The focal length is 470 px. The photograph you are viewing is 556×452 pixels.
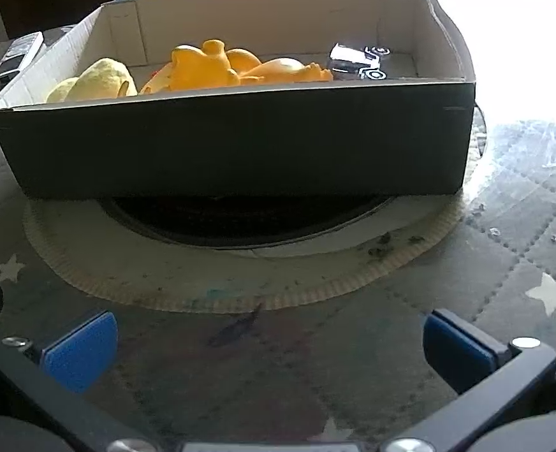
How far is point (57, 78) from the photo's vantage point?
321 mm

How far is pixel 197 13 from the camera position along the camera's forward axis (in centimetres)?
37.9

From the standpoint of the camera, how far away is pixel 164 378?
7.35 inches

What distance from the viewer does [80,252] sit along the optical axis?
0.249 m

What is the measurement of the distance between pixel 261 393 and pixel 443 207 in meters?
0.138

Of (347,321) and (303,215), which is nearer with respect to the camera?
(347,321)

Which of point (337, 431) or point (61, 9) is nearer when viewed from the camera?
point (337, 431)

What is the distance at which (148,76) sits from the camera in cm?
40.1

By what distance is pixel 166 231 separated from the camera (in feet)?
0.838

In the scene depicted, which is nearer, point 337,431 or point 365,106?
point 337,431

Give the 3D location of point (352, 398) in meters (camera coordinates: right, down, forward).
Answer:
(0.028, 0.066, 0.171)

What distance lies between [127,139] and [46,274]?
8.7 centimetres

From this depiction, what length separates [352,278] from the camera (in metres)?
0.216

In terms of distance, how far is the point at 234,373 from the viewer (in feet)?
0.609

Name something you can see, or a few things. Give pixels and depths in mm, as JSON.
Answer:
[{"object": "yellow plush toy", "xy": [97, 79], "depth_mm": 271}, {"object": "dark cardboard box", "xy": [231, 153], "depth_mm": 245}]

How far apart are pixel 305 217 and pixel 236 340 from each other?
8.2 centimetres

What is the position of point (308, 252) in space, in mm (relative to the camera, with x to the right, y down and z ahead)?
(15, 13, 232)

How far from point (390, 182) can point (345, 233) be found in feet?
0.129
